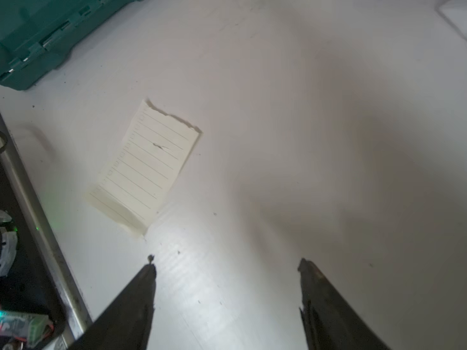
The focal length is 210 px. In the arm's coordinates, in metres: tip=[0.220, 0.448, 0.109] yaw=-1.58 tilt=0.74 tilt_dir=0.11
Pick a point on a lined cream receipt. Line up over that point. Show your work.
Lined cream receipt: at (128, 192)
Spot straight below the gripper: (236, 249)
Error right in the picture ≈ -0.102 m
Error up in the picture ≈ 0.044 m
Picture right, in the arm's axes = (cos(yaw), sin(yaw)) = (cos(-1.58), sin(-1.58)) = (-0.009, -1.000)
Picture up, in the arm's axes = (-sin(yaw), cos(yaw)) = (1.000, -0.009)
Move = error right · picture right + error up · picture up = -0.102 · (-0.009, -1.000) + 0.044 · (1.000, -0.009) = (0.045, 0.102) m
New position = tip + move = (0.220, 0.448) + (0.045, 0.102) = (0.265, 0.550) m
Distance to move = √(0.045² + 0.102²) = 0.111 m
Lined up before the move (within 0.02 m)? 0.111 ≥ 0.02, so no
